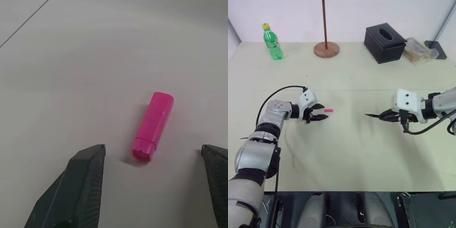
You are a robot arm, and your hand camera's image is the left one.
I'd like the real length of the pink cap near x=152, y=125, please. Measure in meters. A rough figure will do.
Approx. 0.03 meters

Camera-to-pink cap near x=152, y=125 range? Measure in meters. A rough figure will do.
Approx. 0.10 meters

